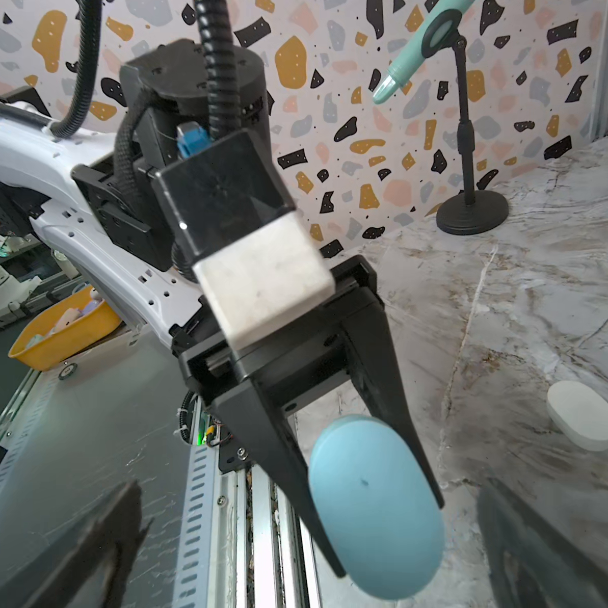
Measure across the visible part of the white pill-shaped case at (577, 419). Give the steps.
Real span ≈ 4.6 cm
Opposite edges: (564, 434), (600, 395)
Apparent span = √((600 − 564)² + (434 − 395)²) = 53 px
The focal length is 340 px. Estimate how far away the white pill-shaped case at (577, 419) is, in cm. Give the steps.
Depth = focal length × real span ÷ apparent span = 340 × 4.6 ÷ 53 = 29.5 cm
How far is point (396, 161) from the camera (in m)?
0.665
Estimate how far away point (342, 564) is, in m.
0.125
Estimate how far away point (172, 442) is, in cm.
47.8
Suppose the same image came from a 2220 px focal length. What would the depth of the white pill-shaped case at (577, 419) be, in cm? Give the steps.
Depth = focal length × real span ÷ apparent span = 2220 × 4.6 ÷ 53 = 192.7 cm
